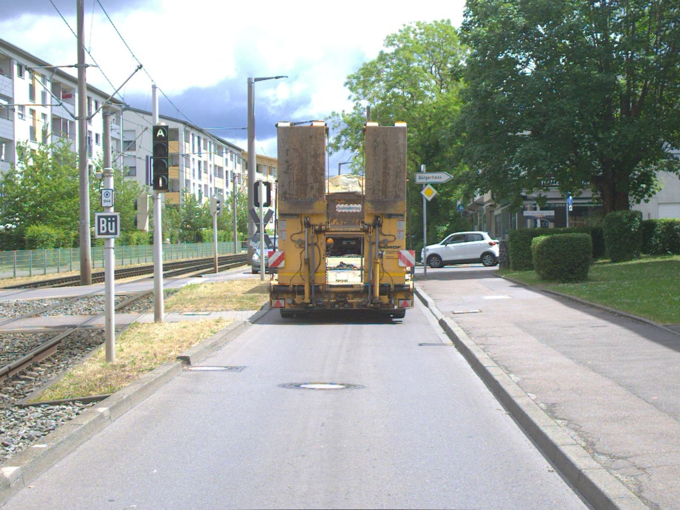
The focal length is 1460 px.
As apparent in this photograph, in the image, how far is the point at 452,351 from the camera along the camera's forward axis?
19588 millimetres

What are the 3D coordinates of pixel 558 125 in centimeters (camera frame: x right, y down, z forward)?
(721, -424, 4802)

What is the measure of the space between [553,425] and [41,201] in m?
67.1

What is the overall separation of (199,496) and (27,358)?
41.7 feet

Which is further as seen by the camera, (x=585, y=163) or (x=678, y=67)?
(x=585, y=163)

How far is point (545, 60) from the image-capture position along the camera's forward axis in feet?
163

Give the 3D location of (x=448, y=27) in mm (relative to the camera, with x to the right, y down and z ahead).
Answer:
(5579, -11632, 75038)

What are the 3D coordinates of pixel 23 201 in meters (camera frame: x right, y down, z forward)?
(-16.87, -2.82, 77.55)

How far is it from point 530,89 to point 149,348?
106 feet

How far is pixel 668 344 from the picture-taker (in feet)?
60.1

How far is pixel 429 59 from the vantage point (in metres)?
72.7

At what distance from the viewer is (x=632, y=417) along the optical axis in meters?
11.4

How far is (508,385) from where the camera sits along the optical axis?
14.1m

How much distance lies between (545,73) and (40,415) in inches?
1489

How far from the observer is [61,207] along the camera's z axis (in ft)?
249

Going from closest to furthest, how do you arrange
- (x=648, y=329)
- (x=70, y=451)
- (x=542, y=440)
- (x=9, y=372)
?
(x=70, y=451) < (x=542, y=440) < (x=9, y=372) < (x=648, y=329)

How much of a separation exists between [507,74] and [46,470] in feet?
136

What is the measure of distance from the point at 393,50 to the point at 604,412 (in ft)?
211

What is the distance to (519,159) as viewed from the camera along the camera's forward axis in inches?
2189

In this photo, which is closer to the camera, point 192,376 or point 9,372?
point 192,376

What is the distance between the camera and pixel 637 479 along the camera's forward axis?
341 inches

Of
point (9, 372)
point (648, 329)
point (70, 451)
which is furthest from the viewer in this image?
point (648, 329)
